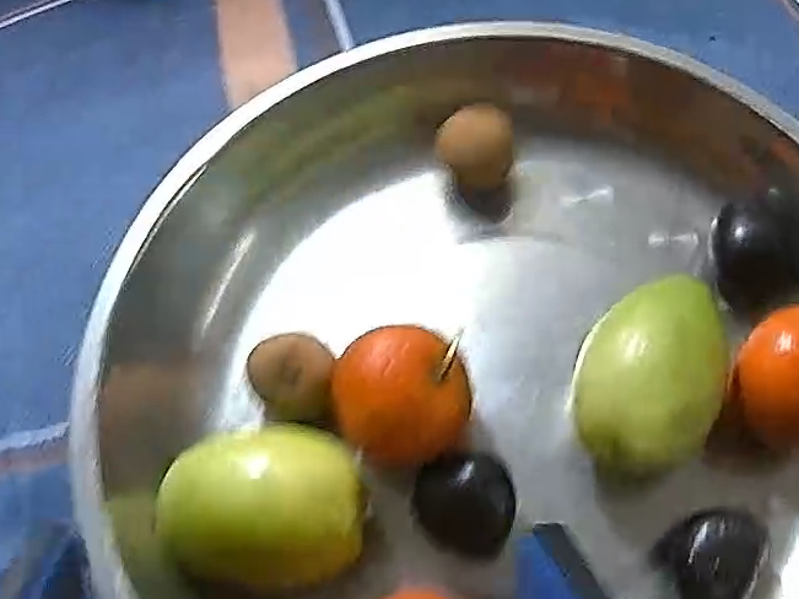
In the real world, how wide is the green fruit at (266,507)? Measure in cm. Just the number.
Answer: 5.0
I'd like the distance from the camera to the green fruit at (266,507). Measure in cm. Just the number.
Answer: 16.6
